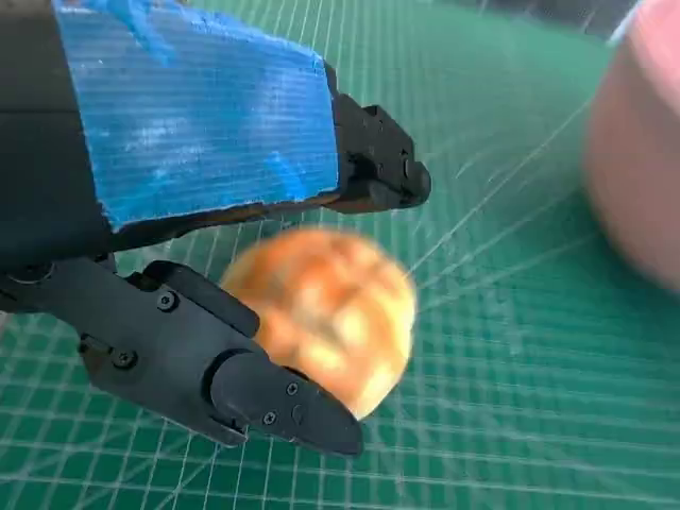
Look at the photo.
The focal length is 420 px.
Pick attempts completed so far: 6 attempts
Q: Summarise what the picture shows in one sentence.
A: A black robot gripper with blue tape on it is positioned around a golden-brown bun on a green mat, with part of a pink container at the right.
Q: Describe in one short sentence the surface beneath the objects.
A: The objects are on a green mat marked with a grid of pale lines.
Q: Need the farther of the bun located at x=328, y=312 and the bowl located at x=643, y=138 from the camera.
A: The bowl is the farther one.
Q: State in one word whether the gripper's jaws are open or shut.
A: Open
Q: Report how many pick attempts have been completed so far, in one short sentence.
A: 6 attempts have been completed so far.
